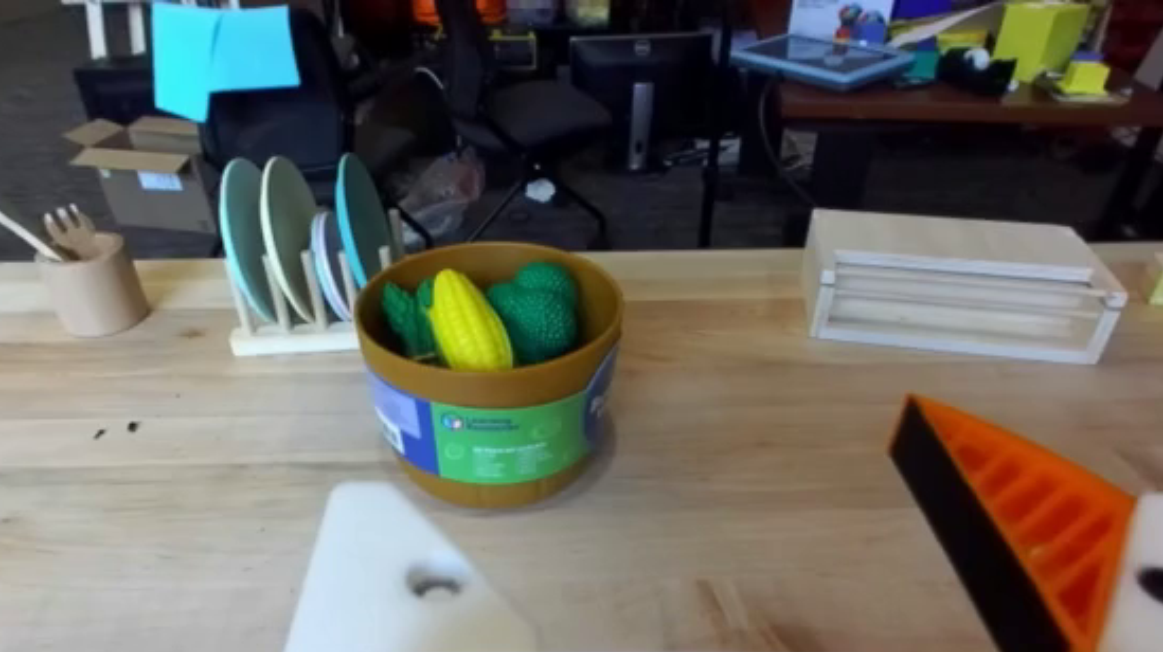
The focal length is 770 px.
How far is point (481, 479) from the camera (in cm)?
39.1
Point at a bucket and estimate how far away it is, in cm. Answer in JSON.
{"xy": [490, 432], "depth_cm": 36.9}
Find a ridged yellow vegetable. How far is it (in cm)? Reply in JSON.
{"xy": [467, 324], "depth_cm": 38.1}
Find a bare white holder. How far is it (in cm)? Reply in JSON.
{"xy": [282, 337], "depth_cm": 53.8}
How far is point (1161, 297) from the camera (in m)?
0.575
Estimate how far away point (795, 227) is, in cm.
161.2
